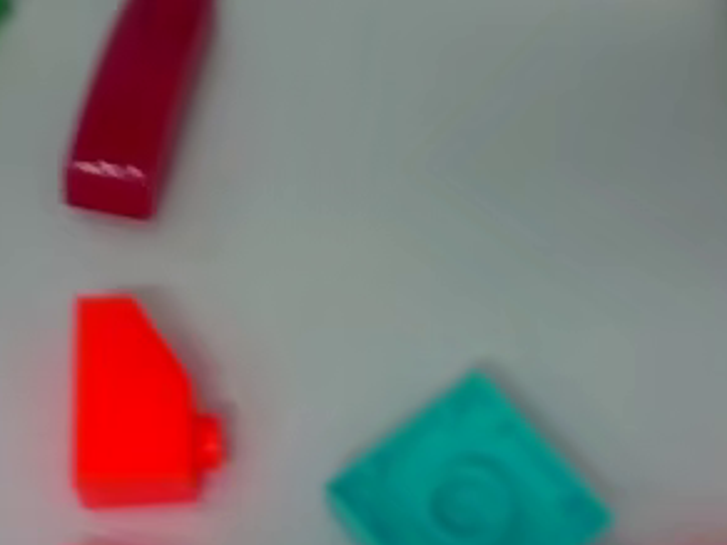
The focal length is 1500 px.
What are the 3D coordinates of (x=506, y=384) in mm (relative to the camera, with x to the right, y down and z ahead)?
(24, 19, 252)

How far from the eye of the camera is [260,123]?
0.901 ft

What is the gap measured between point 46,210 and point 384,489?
81 mm

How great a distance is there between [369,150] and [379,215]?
0.53 inches

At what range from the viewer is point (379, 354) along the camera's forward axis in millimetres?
254

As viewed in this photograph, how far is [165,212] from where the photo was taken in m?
0.265

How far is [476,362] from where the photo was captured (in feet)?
0.832

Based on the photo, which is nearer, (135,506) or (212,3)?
(135,506)

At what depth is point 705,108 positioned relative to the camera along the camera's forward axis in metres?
0.277

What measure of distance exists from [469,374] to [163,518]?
2.14 inches

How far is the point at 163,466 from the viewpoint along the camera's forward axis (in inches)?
9.08

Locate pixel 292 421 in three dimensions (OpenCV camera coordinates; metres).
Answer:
(-0.012, 0.025, 0.248)

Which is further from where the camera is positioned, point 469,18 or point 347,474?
point 469,18

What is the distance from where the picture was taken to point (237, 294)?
0.258 m

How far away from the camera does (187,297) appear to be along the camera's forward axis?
10.15 inches

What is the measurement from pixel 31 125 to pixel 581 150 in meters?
0.100

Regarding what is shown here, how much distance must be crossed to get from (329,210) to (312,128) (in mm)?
17

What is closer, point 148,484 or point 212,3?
point 148,484

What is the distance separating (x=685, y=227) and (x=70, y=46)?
11.7 centimetres

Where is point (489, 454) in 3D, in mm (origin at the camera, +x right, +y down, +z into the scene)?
(20, 28, 237)

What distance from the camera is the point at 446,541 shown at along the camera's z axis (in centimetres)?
23.1
